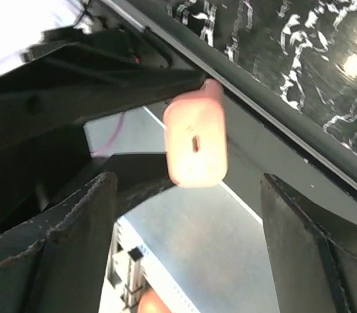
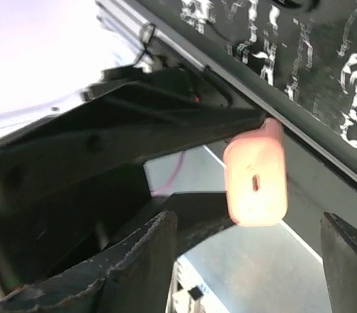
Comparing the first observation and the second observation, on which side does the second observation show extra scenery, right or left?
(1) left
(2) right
(1)
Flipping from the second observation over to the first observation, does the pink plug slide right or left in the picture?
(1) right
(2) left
(2)
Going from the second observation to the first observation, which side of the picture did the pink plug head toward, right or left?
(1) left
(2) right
(1)
